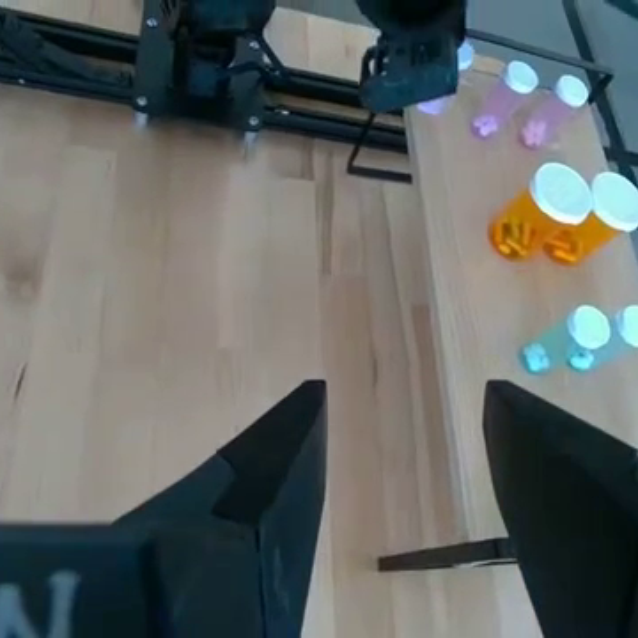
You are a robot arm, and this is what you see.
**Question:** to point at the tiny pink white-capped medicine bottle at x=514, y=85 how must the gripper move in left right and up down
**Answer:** right by 12.2 cm, up by 6.9 cm

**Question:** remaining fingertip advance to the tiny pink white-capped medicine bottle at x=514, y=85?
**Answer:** approximately 38.0 cm

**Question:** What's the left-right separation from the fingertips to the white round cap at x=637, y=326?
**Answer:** right by 17.9 cm

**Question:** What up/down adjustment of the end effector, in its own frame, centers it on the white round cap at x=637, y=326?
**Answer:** down by 8.0 cm

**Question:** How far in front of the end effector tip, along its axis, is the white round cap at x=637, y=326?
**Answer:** approximately 24.8 cm

